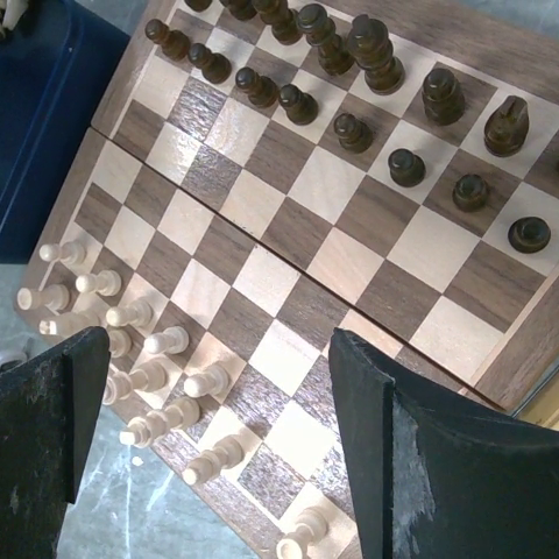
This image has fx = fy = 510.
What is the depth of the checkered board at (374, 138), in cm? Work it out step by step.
True span ~ 12.0 cm
Edge pixels: (294, 264), (430, 50)
Span in pixels = sqrt((430 - 294)**2 + (264 - 50)**2) = 254 px
Depth = focal length * true span / span in pixels = 510 * 12.0 / 254 = 24.1 cm
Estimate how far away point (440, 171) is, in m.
0.232
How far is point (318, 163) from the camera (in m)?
0.259
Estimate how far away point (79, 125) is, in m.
0.328
